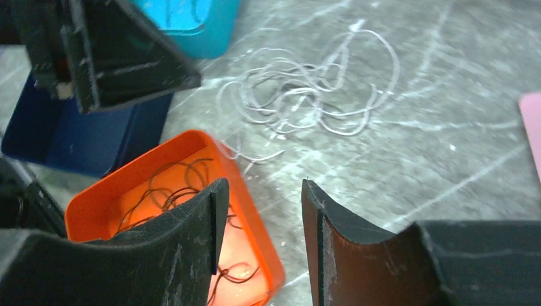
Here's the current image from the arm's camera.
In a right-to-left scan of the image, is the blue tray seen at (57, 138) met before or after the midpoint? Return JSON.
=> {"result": "after"}
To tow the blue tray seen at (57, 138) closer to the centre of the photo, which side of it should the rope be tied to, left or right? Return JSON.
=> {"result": "right"}
